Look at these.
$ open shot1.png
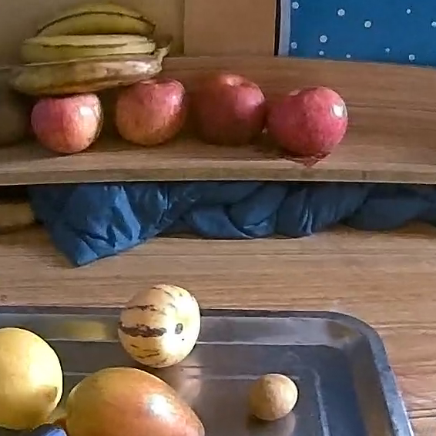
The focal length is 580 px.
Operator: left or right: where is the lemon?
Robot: left
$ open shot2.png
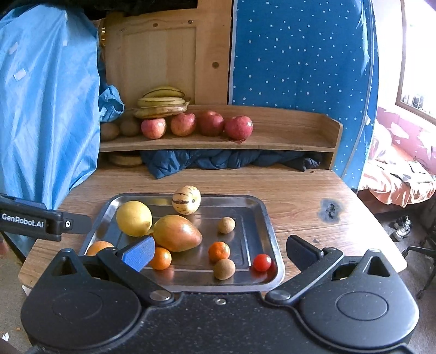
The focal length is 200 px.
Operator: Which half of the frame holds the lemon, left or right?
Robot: left
